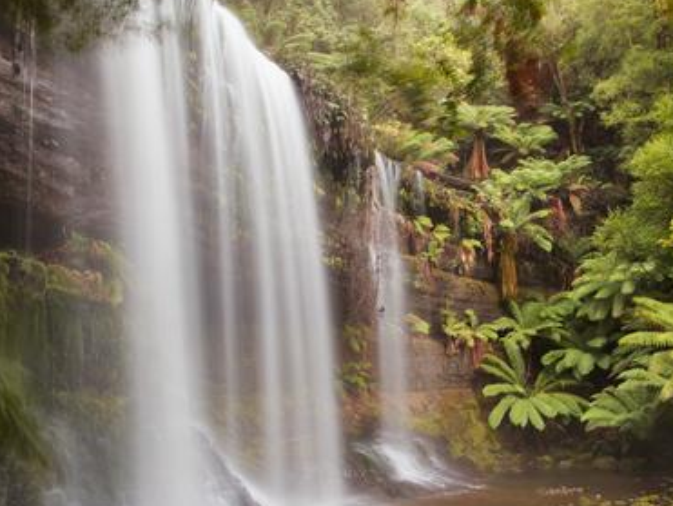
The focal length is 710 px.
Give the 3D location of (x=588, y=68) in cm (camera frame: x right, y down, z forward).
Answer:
(573, -416, 1682)

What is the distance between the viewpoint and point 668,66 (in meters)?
13.6

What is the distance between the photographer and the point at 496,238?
13.8m

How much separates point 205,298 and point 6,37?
3634 millimetres

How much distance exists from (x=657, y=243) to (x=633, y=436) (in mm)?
3263

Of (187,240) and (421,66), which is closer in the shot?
(421,66)

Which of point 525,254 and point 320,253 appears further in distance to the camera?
point 525,254

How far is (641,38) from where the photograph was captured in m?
14.8

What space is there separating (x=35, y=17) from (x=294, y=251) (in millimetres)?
6821

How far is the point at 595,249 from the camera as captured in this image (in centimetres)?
1457

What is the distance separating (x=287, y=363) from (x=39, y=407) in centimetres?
439

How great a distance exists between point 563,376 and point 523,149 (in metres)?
5.22

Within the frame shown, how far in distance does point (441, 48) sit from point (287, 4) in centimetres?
1413

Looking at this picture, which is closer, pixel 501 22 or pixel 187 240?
pixel 501 22

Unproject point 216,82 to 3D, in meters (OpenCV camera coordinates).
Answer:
(-1.49, -2.09, 9.05)

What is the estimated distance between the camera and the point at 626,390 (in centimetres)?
1039

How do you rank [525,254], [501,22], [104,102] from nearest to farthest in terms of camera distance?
[501,22] → [104,102] → [525,254]

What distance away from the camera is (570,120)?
17212 mm

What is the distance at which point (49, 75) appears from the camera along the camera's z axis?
7090mm

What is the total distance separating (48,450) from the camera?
2005 millimetres

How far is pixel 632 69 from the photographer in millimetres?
13675

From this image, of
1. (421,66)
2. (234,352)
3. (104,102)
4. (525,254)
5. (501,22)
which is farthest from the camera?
(525,254)

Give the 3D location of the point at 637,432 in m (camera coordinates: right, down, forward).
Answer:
(4.25, 2.55, 9.99)
